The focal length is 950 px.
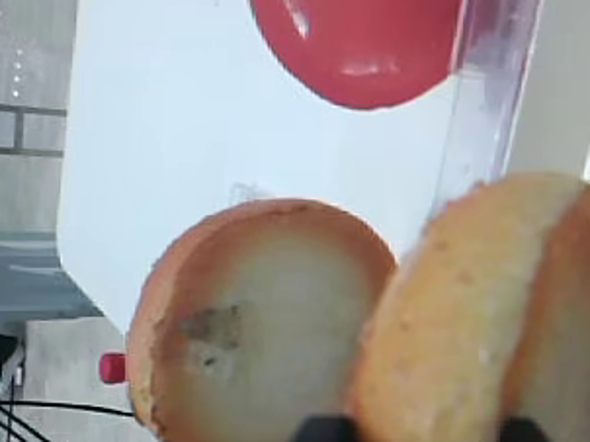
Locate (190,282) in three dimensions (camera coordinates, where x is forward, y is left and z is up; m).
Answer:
(0.296, 0.031, -0.019)

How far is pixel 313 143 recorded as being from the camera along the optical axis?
0.411 m

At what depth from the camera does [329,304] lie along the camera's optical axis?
1.046 feet

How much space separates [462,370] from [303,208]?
0.675 ft

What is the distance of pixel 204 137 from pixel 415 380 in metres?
0.404

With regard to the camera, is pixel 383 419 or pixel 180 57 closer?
pixel 383 419

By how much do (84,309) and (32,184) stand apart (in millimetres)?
2407

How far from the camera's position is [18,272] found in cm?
117.3

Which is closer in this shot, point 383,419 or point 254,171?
point 383,419

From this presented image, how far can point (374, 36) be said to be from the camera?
287 millimetres

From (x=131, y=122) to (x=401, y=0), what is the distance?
326 mm

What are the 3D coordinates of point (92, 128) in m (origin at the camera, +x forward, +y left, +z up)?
(0.642, 0.128, 0.059)

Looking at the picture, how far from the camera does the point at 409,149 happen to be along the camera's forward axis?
35.3 cm

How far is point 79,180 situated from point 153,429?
385mm

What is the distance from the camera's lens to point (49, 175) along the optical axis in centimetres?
346.4

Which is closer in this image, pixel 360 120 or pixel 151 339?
pixel 151 339

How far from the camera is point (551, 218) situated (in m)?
0.125

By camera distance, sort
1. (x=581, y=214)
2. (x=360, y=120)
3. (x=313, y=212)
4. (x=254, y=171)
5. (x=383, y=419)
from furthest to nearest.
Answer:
(x=254, y=171), (x=360, y=120), (x=313, y=212), (x=581, y=214), (x=383, y=419)

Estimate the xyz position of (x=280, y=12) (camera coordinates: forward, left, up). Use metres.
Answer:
(0.277, 0.004, 0.059)

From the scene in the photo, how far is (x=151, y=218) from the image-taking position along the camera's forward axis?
0.561 m

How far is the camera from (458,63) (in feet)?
0.944

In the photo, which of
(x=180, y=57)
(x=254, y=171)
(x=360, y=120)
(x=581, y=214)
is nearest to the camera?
(x=581, y=214)

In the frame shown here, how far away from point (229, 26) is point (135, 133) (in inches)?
4.88
